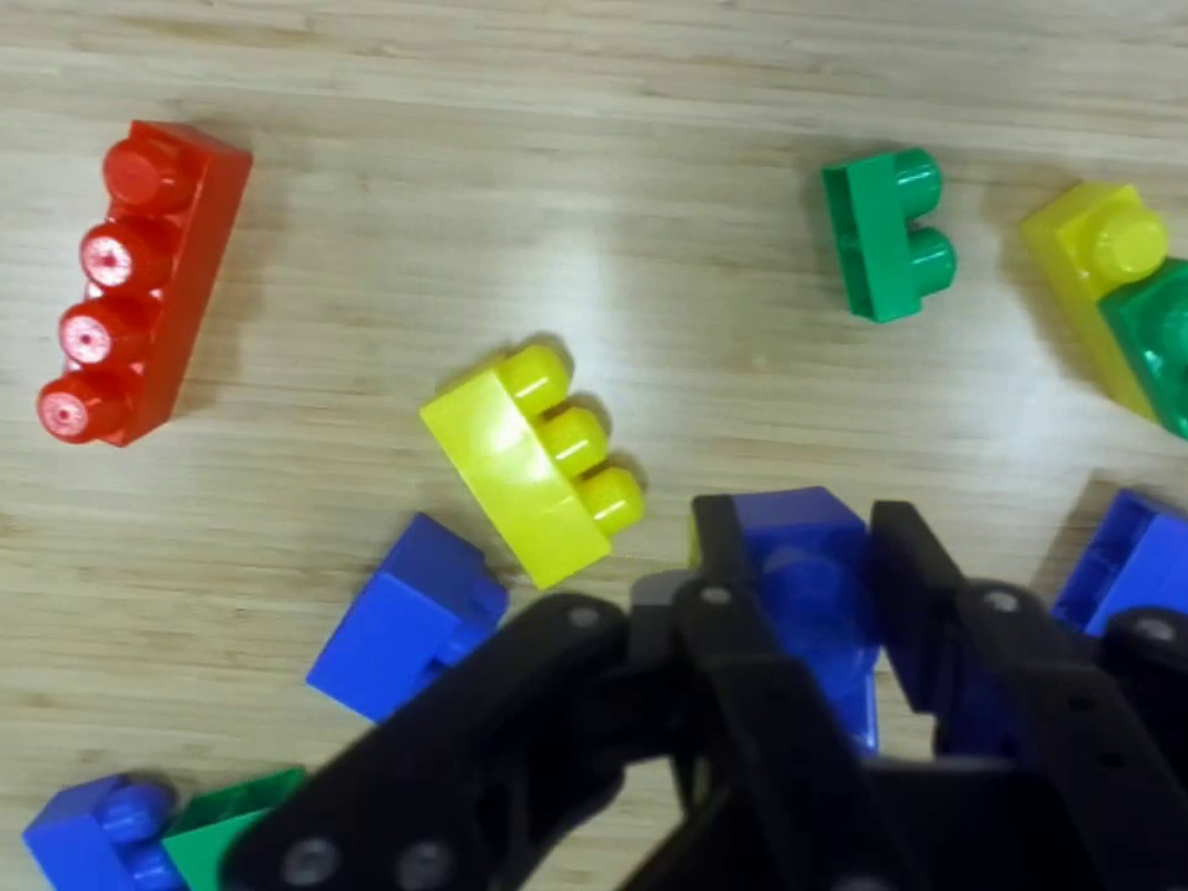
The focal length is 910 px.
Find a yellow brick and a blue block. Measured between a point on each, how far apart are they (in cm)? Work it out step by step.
Yellow brick: at (522, 447), depth: about 38.4 cm
Blue block: at (430, 608), depth: about 37.9 cm
Difference across the image: about 7.7 cm
Depth difference = 38.4 - 37.9 = 0.5 cm
Distance = sqrt(difference across the image^2 + depth difference^2) = sqrt(7.7^2 + 0.5^2) = 7.7 cm
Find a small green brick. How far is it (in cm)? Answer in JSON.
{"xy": [1172, 317], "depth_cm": 32.3}
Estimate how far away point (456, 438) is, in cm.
38.2
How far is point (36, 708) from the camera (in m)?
0.463
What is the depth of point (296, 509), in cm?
42.8
